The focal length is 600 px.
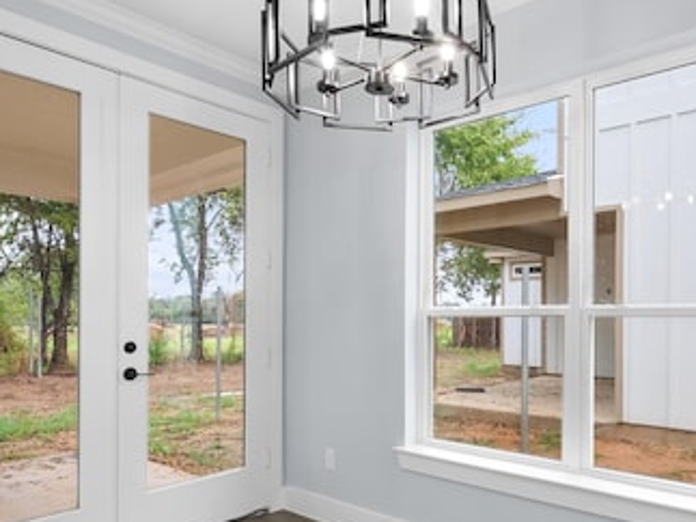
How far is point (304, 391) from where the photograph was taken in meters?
3.77

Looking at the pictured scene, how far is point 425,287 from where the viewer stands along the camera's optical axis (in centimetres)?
330

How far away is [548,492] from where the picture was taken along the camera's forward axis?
2.50 metres

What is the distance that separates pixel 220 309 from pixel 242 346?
0.27m

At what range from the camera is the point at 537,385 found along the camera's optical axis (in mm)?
2835

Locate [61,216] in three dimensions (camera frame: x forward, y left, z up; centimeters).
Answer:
(304, 134, 19)

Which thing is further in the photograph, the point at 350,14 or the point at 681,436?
the point at 350,14

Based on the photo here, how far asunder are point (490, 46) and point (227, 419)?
8.82 feet

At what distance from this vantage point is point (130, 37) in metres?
3.36

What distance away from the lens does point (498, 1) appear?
292 cm

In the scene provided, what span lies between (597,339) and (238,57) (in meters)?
2.58

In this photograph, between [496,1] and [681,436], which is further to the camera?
[496,1]

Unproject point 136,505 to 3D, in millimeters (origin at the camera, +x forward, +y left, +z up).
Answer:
(3143, 1091, -1294)

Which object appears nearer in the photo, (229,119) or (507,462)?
(507,462)

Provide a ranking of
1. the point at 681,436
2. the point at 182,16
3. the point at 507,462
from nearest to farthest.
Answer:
the point at 681,436, the point at 507,462, the point at 182,16

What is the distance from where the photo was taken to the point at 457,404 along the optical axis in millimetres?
3188

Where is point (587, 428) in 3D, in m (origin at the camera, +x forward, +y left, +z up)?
(2.55, -1.09, -0.76)

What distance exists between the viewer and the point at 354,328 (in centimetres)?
351

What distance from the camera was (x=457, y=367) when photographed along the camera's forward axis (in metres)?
3.18

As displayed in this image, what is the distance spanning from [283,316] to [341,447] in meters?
0.94

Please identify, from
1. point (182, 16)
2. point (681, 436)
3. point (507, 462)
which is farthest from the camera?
point (182, 16)

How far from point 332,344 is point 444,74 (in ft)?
7.53

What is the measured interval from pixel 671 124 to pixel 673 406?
1195 millimetres
